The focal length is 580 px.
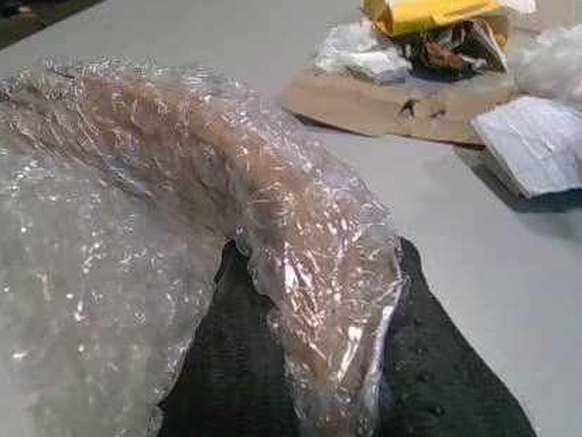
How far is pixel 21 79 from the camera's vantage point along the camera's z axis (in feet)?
0.380

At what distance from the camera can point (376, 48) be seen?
46.4 centimetres

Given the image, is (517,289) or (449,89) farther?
(449,89)

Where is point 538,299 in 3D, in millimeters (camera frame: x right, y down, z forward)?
(106, 35, 252)

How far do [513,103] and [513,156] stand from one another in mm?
40

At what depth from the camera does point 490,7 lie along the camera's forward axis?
42.6cm

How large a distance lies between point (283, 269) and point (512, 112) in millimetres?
294

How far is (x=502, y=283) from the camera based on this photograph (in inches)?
10.29

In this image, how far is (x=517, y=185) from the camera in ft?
0.991

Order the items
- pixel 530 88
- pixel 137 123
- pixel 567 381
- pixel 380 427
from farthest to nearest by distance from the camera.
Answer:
pixel 530 88 → pixel 567 381 → pixel 137 123 → pixel 380 427

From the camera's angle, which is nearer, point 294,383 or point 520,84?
point 294,383

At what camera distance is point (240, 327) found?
0.065m

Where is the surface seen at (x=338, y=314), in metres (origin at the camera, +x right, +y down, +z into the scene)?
(0.005, 0.011, 0.067)

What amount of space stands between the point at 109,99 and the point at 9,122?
0.082 ft

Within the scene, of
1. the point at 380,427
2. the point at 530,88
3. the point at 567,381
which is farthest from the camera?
the point at 530,88

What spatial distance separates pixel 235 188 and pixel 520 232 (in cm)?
23.5

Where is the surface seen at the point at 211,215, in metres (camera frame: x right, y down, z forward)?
(-0.014, 0.000, 0.103)

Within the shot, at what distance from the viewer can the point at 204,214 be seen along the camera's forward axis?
0.345 feet

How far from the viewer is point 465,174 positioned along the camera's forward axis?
338 mm

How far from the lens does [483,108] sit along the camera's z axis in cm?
38.0

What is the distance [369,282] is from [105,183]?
6.8 centimetres

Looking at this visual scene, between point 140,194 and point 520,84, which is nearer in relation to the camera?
point 140,194
